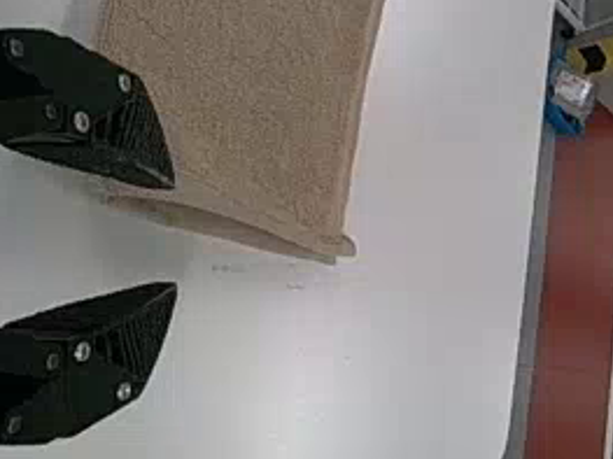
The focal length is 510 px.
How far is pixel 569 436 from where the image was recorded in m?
2.233

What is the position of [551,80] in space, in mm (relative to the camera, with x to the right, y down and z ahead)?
(1005, -613, 1993)

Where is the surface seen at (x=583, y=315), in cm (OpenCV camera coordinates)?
(134.0, 41.7, 232.4)

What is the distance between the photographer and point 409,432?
37.6 cm

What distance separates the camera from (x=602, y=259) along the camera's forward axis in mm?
2451

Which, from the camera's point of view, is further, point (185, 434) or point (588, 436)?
point (588, 436)

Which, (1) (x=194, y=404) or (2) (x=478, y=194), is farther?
(2) (x=478, y=194)

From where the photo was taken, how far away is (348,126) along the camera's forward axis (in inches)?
13.19

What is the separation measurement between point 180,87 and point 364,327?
0.196m

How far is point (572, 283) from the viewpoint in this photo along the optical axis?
2.243 meters

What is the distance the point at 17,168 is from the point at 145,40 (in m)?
0.086

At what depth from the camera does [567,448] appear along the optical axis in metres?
2.221

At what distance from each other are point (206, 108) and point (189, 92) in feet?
0.038

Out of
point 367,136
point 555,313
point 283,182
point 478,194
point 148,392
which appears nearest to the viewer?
point 148,392

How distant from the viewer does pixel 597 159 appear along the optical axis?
242.3 centimetres

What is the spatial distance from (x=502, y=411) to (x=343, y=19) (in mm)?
363

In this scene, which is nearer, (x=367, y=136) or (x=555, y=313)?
(x=367, y=136)

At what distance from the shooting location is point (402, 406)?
0.372 meters

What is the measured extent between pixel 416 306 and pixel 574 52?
88.38 inches

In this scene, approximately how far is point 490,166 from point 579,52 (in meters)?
2.105

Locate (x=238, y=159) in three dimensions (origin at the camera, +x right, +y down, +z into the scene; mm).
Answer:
(-37, -39, 287)

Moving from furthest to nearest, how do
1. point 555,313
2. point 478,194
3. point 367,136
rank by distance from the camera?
point 555,313 > point 478,194 > point 367,136

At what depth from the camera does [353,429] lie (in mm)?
343
